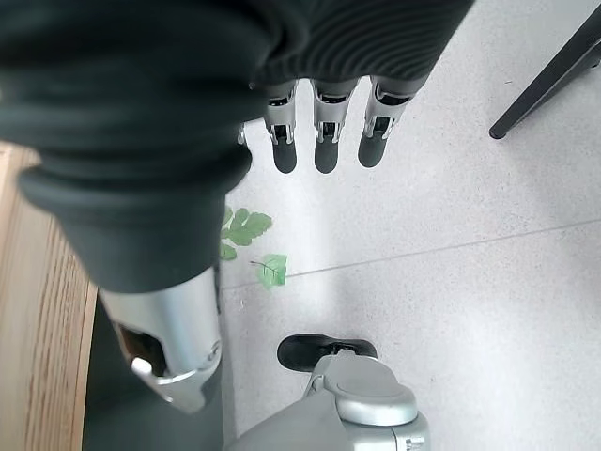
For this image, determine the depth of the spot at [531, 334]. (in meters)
0.512 m.
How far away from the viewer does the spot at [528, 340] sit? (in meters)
0.510 m.
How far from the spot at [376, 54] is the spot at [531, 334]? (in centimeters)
62.8 cm.
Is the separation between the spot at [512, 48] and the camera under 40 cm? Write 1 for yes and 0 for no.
0
